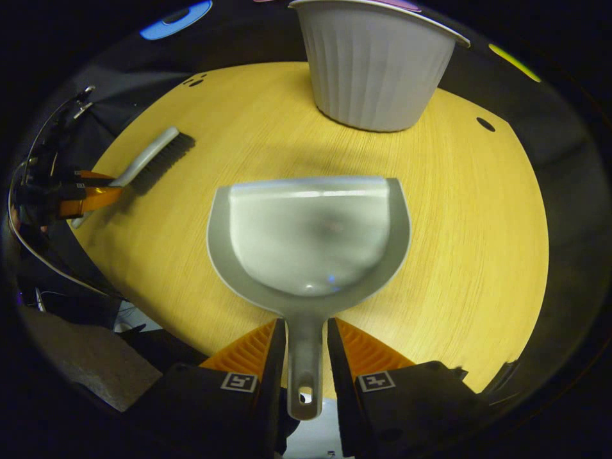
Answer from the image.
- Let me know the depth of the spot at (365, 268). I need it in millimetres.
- 178mm
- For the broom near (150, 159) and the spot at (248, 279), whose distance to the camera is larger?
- the broom near (150, 159)
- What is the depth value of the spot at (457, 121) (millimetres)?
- 257mm
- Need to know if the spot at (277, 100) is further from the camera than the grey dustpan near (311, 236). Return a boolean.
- true
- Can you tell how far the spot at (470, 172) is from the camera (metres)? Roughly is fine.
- 0.22m
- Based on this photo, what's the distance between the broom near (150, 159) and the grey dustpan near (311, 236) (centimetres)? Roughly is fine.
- 27cm
